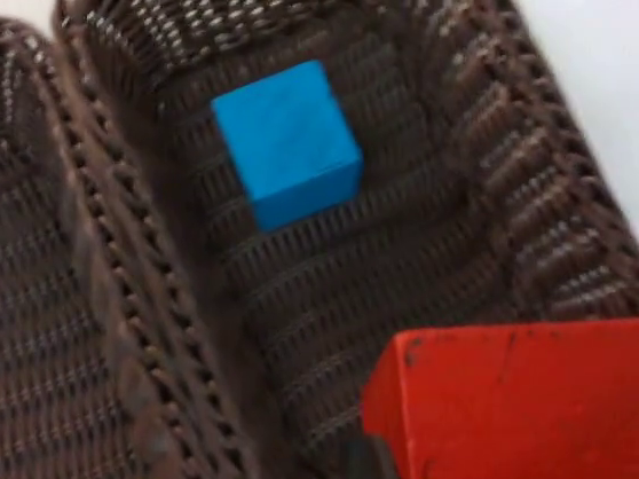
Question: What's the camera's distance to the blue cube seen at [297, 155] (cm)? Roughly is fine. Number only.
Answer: 29

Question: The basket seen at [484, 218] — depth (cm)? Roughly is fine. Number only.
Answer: 34

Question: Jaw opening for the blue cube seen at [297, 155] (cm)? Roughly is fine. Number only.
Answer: 5

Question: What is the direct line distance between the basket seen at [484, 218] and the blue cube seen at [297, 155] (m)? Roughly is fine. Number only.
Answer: 0.11

